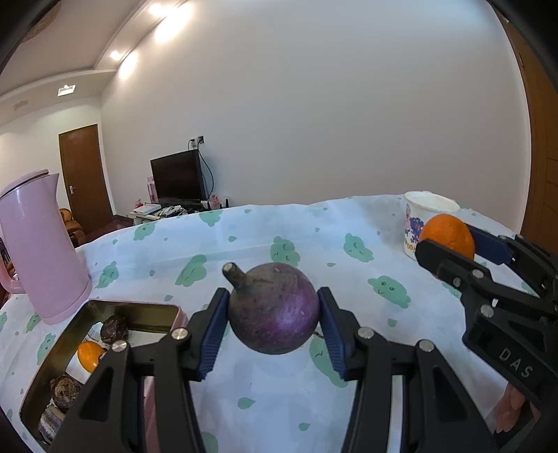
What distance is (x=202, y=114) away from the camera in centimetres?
149.1

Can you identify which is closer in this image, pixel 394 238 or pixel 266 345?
pixel 266 345

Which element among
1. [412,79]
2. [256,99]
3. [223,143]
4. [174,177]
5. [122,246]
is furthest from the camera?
[174,177]

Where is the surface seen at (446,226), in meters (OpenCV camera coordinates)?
(0.109, -0.008, 0.101)

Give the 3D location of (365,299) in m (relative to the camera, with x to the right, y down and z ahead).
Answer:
(0.108, 0.072, 0.227)

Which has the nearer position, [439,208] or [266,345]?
[266,345]

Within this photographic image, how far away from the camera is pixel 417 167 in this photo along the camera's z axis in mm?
942

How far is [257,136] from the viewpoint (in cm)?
135.5

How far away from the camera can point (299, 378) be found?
150 millimetres

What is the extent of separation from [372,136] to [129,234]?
1204 mm

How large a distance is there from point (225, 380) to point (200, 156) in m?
1.831

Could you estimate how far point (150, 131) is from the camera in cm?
189.9

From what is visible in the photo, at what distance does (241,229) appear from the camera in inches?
13.87

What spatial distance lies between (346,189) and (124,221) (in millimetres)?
3520

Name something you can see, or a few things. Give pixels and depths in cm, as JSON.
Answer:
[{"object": "tin", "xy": [105, 307], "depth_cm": 18.5}, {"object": "cloud-print tablecloth", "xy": [265, 223], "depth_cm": 35.7}, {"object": "purple fruit", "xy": [274, 308], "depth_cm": 9.0}]

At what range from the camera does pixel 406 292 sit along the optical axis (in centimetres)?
22.5

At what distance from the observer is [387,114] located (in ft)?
2.967

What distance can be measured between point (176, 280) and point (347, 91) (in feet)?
4.133
